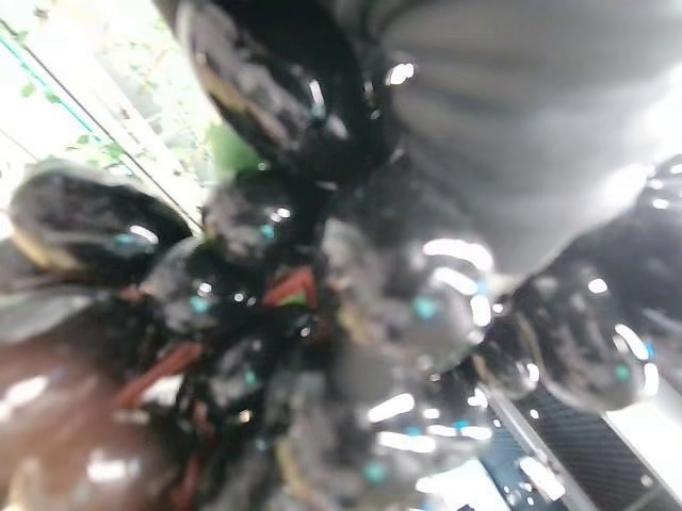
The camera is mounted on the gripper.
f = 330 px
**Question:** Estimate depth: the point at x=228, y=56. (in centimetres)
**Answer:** 6.0

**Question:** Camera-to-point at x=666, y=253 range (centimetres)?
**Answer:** 7.2

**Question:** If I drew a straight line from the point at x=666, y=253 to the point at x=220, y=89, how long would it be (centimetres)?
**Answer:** 9.9

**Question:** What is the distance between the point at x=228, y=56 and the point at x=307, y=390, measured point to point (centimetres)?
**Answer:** 6.2

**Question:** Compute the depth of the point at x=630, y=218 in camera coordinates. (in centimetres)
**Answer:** 7.7

